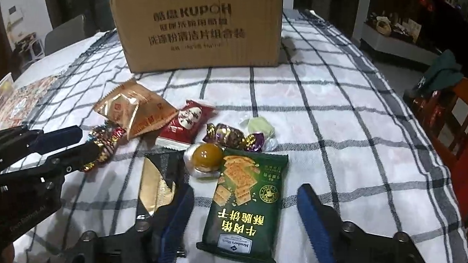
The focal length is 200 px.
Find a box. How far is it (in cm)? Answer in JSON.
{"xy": [212, 14], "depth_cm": 21.6}
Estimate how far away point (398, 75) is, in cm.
170.0
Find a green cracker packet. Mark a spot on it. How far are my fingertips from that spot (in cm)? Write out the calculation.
Where the fingertips would meet: pixel (247, 188), depth ≈ 12.9 cm
Green cracker packet: pixel (243, 216), depth ≈ 12.5 cm
Forward = object depth − fingertip depth = 12.5 − 12.9 = -0.4 cm
Right of the fingertips ≈ -0.3 cm
Down from the fingertips ≈ 1.9 cm
Straight-line distance = √(forward² + right² + down²) = √((-0.4)² + (-0.3)² + 1.9²) = 2.0 cm
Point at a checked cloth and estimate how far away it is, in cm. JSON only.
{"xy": [352, 139], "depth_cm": 18.3}
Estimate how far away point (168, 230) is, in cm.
7.0
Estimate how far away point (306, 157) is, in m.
0.172
